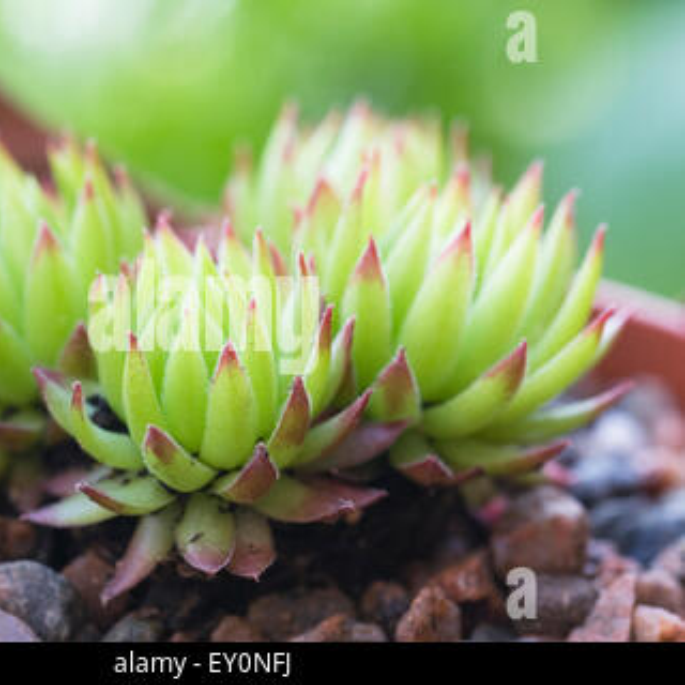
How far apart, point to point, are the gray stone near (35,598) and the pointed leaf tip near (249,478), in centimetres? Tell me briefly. About 2.9 cm.
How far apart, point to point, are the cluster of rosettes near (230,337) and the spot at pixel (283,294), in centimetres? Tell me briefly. About 1.0 cm.
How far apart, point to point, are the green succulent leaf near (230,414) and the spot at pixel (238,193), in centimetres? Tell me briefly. About 5.6 cm.
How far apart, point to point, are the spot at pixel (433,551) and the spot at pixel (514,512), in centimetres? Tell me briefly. About 1.1 cm.
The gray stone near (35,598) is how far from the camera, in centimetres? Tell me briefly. I'd estimate 19.1 cm.
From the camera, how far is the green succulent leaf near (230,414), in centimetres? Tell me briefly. Looks like 17.8 cm.
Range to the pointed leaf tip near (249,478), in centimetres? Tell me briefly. The depth is 17.9 cm.
